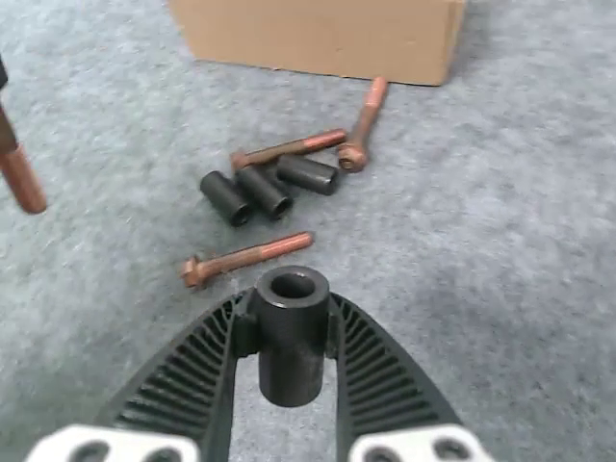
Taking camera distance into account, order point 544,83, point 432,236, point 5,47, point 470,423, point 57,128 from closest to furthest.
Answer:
1. point 470,423
2. point 432,236
3. point 544,83
4. point 57,128
5. point 5,47

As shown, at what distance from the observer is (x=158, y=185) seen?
0.946ft

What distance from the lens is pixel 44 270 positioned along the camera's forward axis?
27.3cm

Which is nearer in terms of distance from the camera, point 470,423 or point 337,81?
point 470,423

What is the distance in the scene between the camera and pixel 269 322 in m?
0.114

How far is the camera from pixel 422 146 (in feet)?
0.893

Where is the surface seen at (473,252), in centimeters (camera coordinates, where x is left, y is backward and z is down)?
(-8.6, -23.9, 1.2)

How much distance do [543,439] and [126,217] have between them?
26.3 centimetres

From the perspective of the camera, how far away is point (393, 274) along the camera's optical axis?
0.241 m

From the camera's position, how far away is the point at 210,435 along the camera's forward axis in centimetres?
7.9

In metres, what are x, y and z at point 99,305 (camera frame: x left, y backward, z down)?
(0.129, -0.257, 0.044)

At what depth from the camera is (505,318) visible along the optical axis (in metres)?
0.223

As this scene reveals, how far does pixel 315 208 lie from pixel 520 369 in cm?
13.9

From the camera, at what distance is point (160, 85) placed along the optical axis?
0.328m

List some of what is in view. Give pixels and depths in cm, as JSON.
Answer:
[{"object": "black sleeve", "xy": [291, 347], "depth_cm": 11.7}]

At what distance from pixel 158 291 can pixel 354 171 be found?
0.453ft

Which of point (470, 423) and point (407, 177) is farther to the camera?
point (407, 177)

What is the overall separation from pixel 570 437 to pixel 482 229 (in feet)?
0.354
